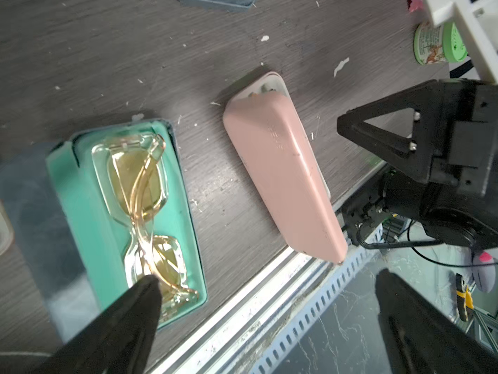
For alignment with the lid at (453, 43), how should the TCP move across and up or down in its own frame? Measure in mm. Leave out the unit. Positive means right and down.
[269, -68]

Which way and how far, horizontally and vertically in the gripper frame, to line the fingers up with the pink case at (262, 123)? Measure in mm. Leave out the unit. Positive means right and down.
[-1, -29]

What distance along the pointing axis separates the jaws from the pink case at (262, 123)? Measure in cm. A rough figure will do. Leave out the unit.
10

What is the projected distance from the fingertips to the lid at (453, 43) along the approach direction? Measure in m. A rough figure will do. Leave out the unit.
0.31

